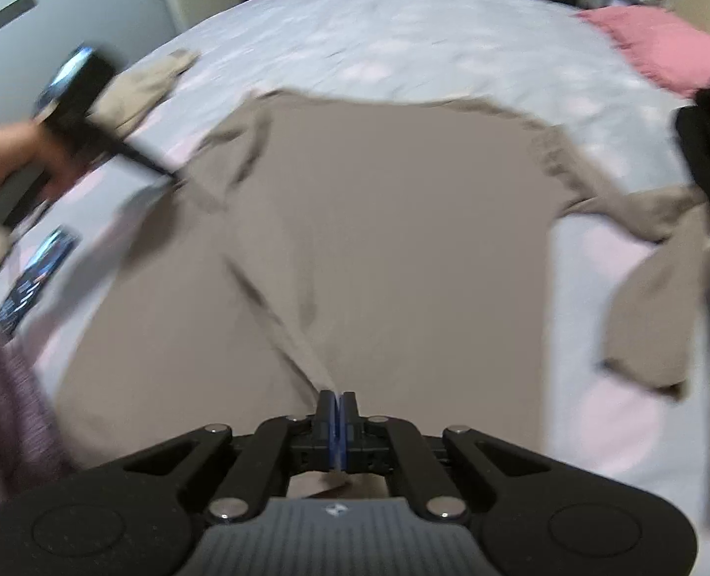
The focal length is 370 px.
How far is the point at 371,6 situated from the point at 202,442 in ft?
3.805

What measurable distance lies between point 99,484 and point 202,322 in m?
0.225

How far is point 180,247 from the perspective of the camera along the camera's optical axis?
0.314m

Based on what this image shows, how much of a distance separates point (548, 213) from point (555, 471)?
0.284m

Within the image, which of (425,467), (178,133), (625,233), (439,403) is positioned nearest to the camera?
(425,467)

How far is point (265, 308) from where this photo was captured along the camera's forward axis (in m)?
0.267

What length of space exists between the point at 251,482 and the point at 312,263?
231 mm

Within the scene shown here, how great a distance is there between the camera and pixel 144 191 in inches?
15.08

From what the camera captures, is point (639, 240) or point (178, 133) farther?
point (178, 133)

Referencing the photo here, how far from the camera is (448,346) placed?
23.6cm

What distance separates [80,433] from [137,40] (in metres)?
2.214

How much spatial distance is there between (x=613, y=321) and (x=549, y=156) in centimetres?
19.1

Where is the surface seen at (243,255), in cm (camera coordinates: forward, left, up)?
(29.8, 9.3, 2.8)

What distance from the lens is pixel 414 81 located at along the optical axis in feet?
1.559

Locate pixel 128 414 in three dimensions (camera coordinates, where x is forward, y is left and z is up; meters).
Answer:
(0.227, 0.169, -0.092)

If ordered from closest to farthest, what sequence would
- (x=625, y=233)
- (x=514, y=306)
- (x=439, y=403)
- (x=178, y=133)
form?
1. (x=439, y=403)
2. (x=514, y=306)
3. (x=625, y=233)
4. (x=178, y=133)

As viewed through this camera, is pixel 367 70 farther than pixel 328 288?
Yes

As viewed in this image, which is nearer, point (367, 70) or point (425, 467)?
point (425, 467)

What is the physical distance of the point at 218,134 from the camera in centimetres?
40.4

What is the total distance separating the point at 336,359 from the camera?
0.783 feet

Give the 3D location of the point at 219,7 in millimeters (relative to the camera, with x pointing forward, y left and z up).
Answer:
(1887, 902, 1981)

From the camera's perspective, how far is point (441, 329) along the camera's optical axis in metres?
0.243

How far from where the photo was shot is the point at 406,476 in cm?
6.8
